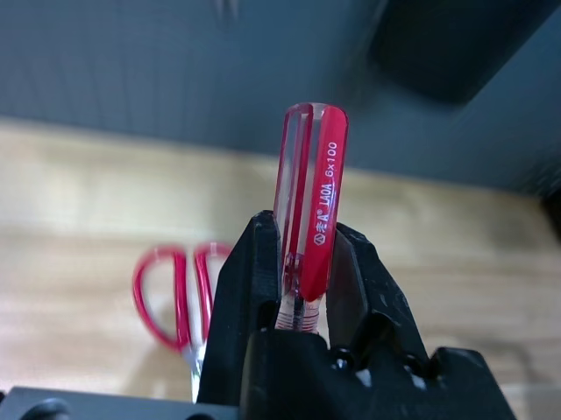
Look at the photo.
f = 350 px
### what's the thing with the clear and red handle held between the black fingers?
a screwdriver

### Estimate the distance between the camera and the small red-handled screwdriver at [308, 200]. Report lengths in centimetres.
Looks like 10.4 centimetres.

### Guess how far the point at [114, 182] is from the lens. Report lengths in centimetres.
Somewhere near 33.8 centimetres.

### Compute the depth of the point at [241, 347] in camera coordinates. Report lengths in centimetres.
Its depth is about 6.9 centimetres.

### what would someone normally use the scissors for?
they're normally used for cutting things like paper or tape.

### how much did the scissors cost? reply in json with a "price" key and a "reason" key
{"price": null, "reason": "can't tell the price from a photo"}

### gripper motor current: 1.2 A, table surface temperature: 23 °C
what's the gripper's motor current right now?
the gripper's motor current is 1.2 A.

